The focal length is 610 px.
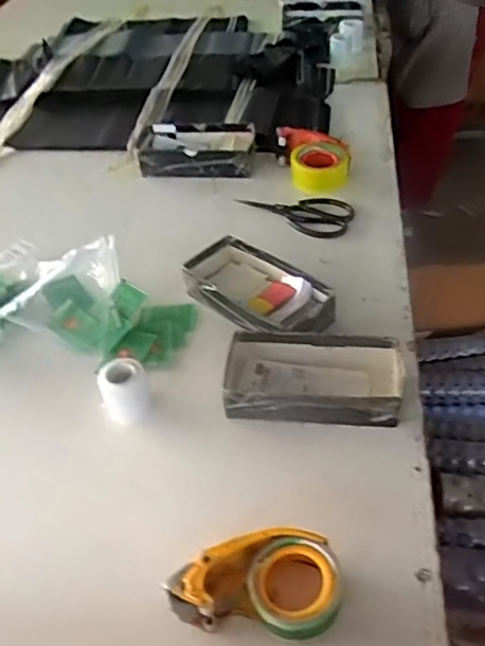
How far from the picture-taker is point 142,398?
2.491 ft

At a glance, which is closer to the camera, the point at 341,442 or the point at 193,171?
the point at 341,442

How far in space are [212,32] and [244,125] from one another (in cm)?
79.8

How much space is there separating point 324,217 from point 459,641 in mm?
776

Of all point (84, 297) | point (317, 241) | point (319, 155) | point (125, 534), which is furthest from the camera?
point (319, 155)

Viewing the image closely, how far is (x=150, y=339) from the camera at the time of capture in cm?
87.6

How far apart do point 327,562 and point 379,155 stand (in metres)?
0.929

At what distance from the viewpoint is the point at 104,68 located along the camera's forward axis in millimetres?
1549

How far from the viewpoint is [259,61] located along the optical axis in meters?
1.539

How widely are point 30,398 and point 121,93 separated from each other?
98.5cm

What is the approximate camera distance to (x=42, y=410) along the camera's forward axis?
818mm

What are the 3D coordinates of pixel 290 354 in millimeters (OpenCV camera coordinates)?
(65, 42, 813)

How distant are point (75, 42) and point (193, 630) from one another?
1.704 m

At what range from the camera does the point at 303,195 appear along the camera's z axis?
1175 millimetres

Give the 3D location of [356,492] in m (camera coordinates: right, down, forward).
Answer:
(0.129, 0.193, 0.678)

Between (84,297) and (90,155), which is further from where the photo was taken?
(90,155)

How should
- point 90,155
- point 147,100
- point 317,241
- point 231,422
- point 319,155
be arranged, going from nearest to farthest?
point 231,422, point 317,241, point 319,155, point 90,155, point 147,100

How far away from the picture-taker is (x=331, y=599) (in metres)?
0.539

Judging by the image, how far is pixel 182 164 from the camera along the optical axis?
122.6 cm

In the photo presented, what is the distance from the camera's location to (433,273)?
135.9 cm

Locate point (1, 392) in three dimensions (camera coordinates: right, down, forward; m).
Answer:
(-0.322, 0.093, 0.823)

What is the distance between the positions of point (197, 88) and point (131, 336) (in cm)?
84.6

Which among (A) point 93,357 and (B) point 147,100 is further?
(B) point 147,100
